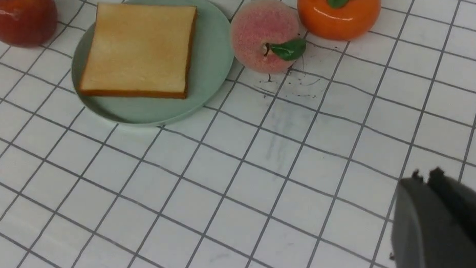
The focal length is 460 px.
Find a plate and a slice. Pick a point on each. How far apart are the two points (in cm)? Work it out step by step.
Plate: at (142, 112), depth ≈ 48.6 cm
Slice: at (139, 54), depth ≈ 48.8 cm
Gap in the image plane ≈ 6.1 cm
Depth gap = 48.8 - 48.6 = 0.2 cm
Straight-line distance = √(gap in the image plane² + depth gap²) = √(6.1² + 0.2²) = 6.1 cm
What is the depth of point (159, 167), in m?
0.46
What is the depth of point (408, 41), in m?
0.52
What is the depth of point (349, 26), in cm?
48.9
